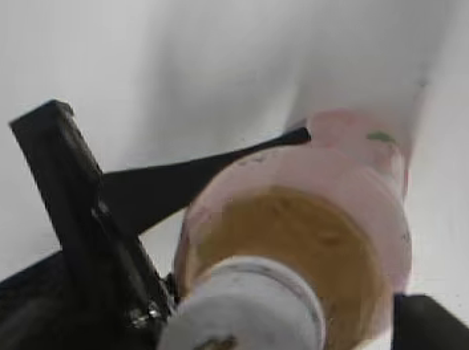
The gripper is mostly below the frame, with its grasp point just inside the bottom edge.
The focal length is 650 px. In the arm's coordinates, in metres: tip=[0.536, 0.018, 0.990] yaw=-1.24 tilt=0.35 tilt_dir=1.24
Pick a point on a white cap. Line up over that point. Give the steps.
White cap: at (242, 342)
Spot straight below the gripper: (229, 345)
Gap right in the image ≈ 0.003 m
Gap up in the image ≈ 0.001 m
Image right, in the arm's axes = (cos(yaw), sin(yaw)) = (cos(-1.24), sin(-1.24)) = (0.325, -0.946)
Image up, in the arm's axes = (-sin(yaw), cos(yaw)) = (0.946, 0.325)
Move = gap right × image right + gap up × image up = 0.003 × (0.325, -0.946) + 0.001 × (0.946, 0.325) = (0.002, -0.003) m
New position = tip + move = (0.536, 0.018) + (0.002, -0.003) = (0.538, 0.015) m
Distance to move = √(0.002² + (-0.003)²) = 0.004 m
Lined up already (within 0.02 m)? 0.004 < 0.02, so yes
